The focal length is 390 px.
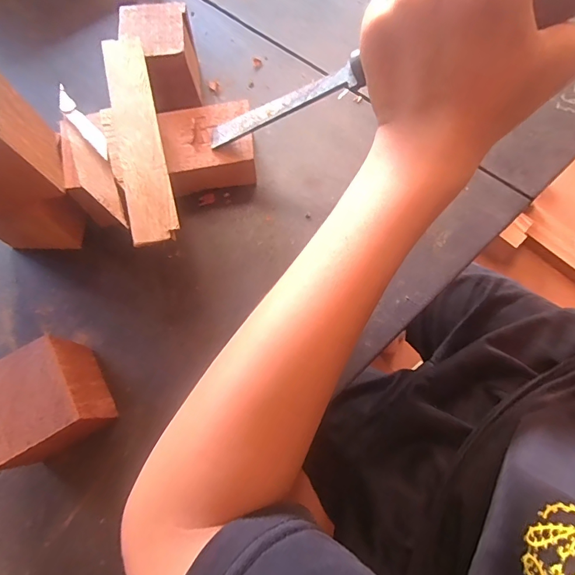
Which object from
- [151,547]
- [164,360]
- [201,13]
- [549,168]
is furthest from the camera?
[201,13]

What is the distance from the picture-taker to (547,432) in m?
0.309

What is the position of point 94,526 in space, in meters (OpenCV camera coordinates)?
(-0.117, 0.145, 0.237)

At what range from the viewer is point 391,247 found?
0.627ft

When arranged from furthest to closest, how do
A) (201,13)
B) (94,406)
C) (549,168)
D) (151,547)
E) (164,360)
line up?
1. (201,13)
2. (549,168)
3. (164,360)
4. (94,406)
5. (151,547)

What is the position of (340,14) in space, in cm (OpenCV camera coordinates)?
(5.1, -26.2, 37.6)

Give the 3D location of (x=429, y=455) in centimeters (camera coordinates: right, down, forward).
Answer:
(13.8, 16.4, 38.1)

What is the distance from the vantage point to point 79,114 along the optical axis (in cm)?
27.0

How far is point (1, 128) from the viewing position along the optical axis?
205 millimetres

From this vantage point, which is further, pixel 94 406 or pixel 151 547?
pixel 94 406

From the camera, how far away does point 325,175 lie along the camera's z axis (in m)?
0.316

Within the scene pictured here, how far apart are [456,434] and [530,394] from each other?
7.9 centimetres

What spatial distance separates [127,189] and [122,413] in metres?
0.144

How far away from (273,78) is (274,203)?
12.9 cm

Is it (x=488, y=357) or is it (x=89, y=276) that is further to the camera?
(x=488, y=357)

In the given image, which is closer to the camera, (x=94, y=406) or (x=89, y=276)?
(x=94, y=406)

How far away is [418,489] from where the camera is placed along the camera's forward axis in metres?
0.370

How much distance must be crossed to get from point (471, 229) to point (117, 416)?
287 mm

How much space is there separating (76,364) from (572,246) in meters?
1.347

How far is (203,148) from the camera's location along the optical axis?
0.949 ft

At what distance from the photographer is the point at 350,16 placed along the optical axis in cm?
37.6

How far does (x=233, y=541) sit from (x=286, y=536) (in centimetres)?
2.1

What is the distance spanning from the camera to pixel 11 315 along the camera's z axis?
0.919 feet
